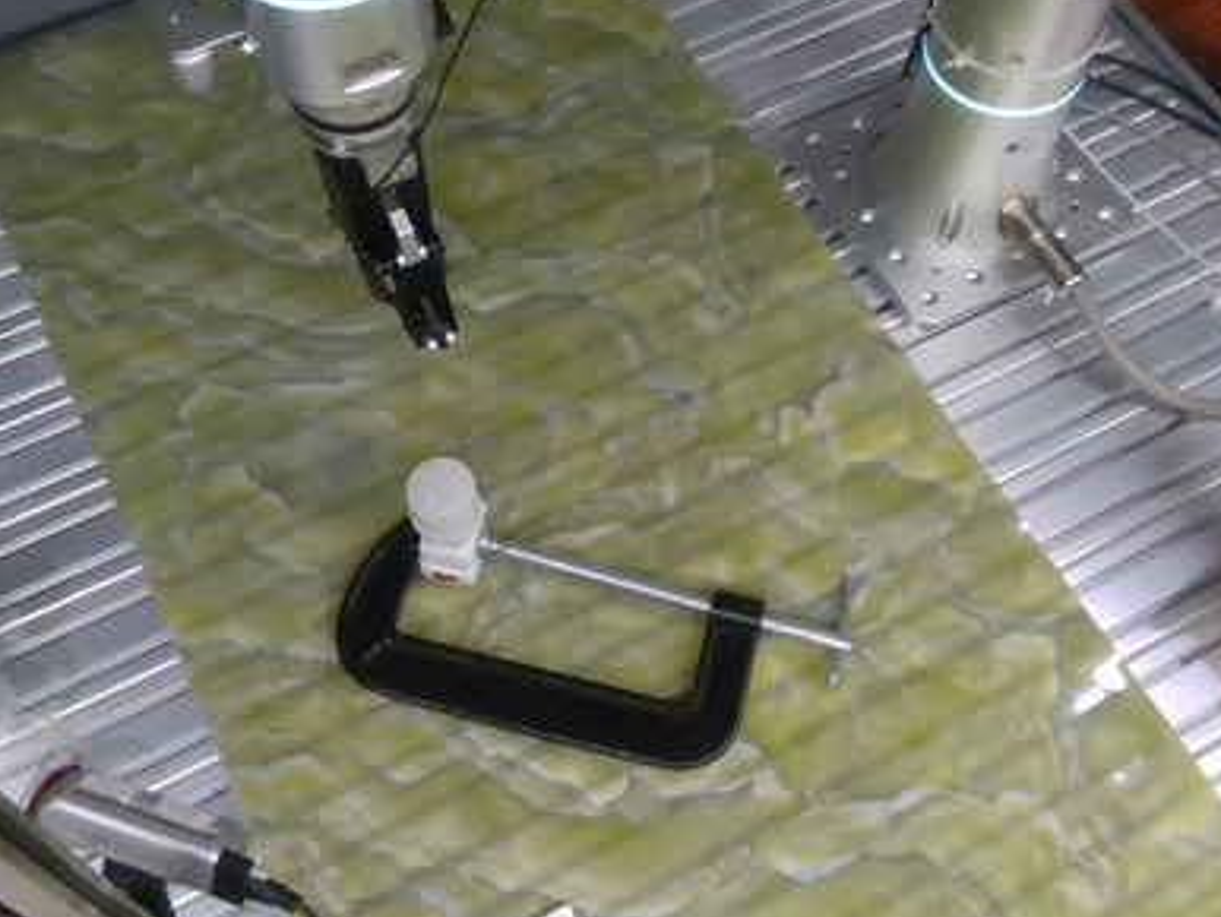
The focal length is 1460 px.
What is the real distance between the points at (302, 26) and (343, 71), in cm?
3.0
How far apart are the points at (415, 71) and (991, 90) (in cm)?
49.2
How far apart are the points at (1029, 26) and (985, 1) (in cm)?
3.5
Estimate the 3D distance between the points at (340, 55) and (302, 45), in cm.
1.8
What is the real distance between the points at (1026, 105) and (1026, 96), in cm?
1.2
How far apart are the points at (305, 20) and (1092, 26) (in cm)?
58.4
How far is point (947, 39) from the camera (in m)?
1.063
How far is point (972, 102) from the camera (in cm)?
108.3
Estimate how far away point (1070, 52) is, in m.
1.034
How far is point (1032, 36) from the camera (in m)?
1.013
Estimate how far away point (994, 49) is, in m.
1.033
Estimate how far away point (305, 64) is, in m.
0.715
